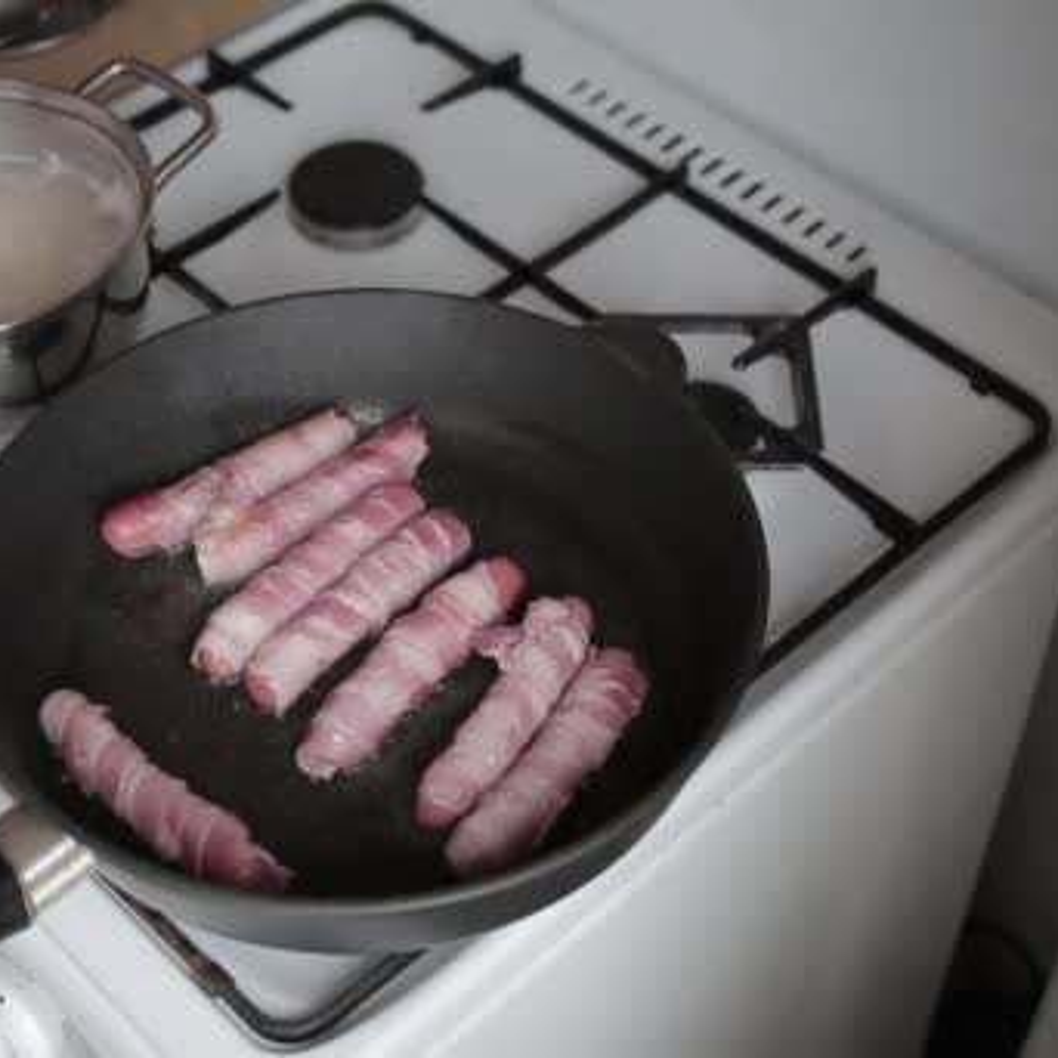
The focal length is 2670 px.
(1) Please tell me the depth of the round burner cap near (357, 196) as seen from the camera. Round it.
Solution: ~131 cm
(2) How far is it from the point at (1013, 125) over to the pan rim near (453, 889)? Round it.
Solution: ~50 cm
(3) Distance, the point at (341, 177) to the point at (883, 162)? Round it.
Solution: ~27 cm
